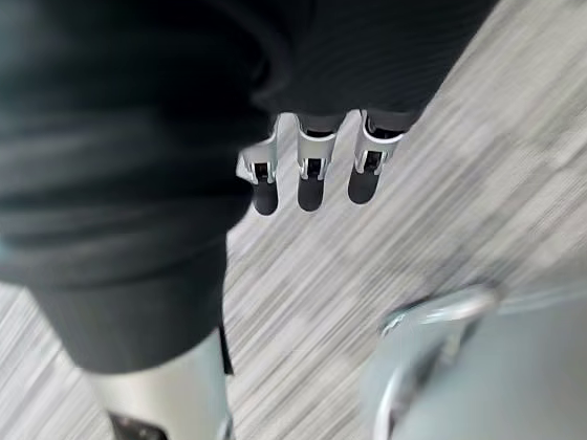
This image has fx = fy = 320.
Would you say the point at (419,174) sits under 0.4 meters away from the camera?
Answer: no
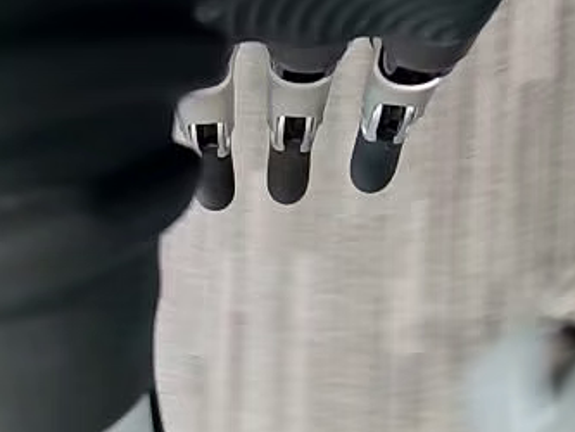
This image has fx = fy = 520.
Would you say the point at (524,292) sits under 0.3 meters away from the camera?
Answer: no
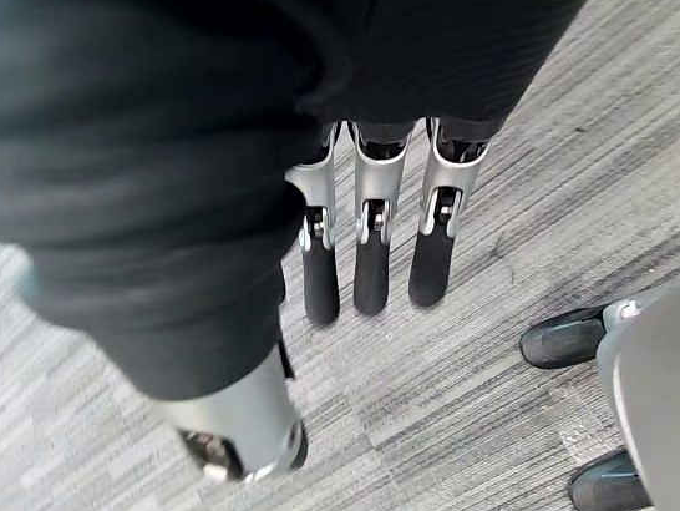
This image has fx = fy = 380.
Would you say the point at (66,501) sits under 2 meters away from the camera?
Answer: yes
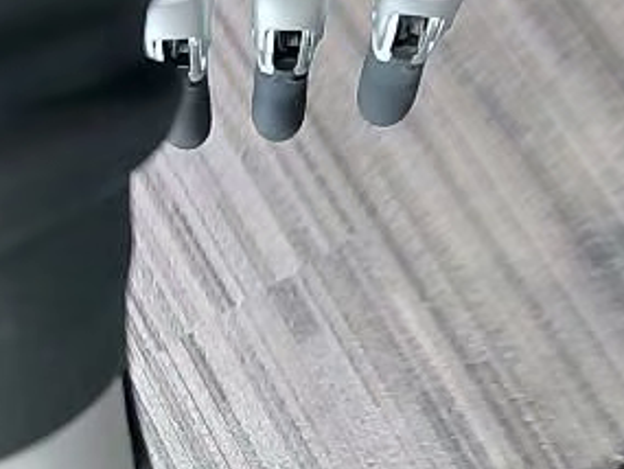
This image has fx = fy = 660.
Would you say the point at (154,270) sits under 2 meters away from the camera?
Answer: yes
